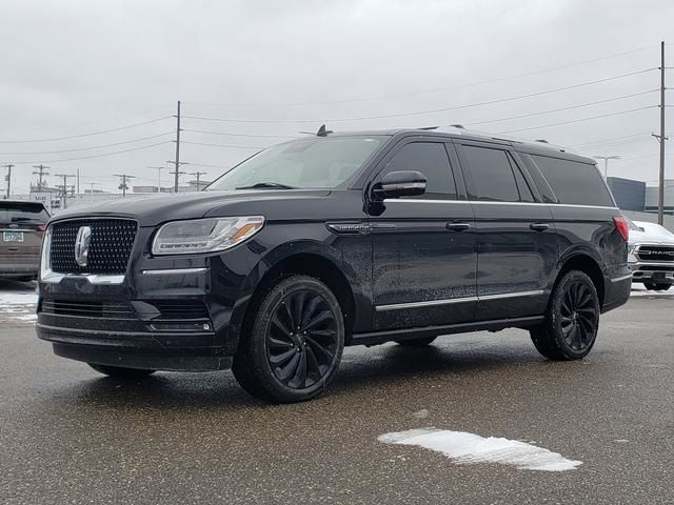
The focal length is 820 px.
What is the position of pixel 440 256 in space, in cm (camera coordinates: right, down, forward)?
(74, 3, 585)

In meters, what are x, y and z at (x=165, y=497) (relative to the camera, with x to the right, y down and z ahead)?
(-0.69, 0.99, 3.30)

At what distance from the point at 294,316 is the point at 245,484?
1643 mm

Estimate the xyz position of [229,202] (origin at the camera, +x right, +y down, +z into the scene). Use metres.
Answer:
(-0.64, -0.30, 4.82)

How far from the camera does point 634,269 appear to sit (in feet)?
55.3

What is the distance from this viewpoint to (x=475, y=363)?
6.92 metres

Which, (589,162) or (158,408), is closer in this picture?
(158,408)

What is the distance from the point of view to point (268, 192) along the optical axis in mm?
5230

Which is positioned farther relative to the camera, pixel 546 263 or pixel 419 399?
pixel 546 263

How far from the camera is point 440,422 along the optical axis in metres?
4.61

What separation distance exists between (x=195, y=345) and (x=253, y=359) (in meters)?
0.37

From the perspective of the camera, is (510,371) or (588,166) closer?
(510,371)

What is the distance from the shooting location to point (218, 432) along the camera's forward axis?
4316 mm

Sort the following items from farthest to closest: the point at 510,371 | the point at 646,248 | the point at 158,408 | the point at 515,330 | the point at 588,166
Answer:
the point at 646,248
the point at 515,330
the point at 588,166
the point at 510,371
the point at 158,408

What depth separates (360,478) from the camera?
3.58 m

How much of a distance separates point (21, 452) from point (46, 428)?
1.53 ft

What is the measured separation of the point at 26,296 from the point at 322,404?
34.1 feet

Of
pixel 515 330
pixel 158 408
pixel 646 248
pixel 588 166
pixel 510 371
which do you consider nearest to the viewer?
pixel 158 408

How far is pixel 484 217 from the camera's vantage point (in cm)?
625

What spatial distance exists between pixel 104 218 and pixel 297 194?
119 cm

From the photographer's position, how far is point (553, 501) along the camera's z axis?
3305mm

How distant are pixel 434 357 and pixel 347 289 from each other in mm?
2246

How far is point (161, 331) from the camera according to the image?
4.60m
